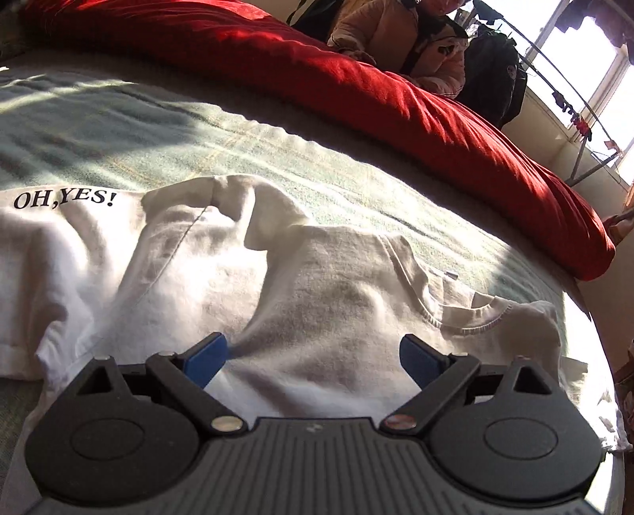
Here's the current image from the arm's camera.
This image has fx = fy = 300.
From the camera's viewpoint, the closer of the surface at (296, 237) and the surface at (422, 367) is the surface at (422, 367).
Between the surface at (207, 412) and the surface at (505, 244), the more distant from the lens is the surface at (505, 244).
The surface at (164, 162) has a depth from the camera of 22.2 cm.
